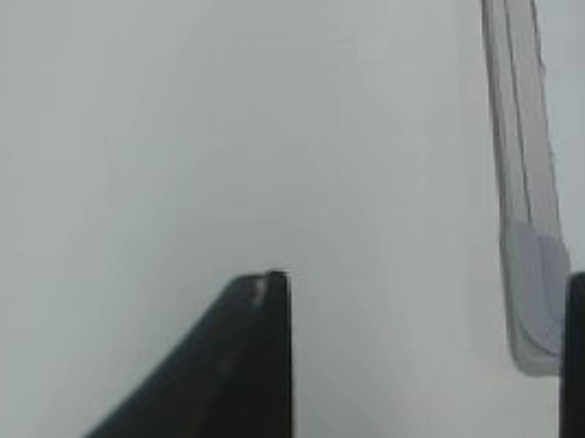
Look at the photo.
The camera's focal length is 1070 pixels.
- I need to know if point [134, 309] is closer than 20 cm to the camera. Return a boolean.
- false
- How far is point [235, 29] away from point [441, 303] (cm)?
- about 14.6 cm
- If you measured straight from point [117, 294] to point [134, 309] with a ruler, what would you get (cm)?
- about 0.9 cm
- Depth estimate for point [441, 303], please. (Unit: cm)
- about 37.4 cm
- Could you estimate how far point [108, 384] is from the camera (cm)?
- about 37.5 cm
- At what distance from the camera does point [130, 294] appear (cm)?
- about 38.9 cm
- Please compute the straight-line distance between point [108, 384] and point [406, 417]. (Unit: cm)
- about 9.9 cm
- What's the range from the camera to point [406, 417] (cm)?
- about 35.8 cm
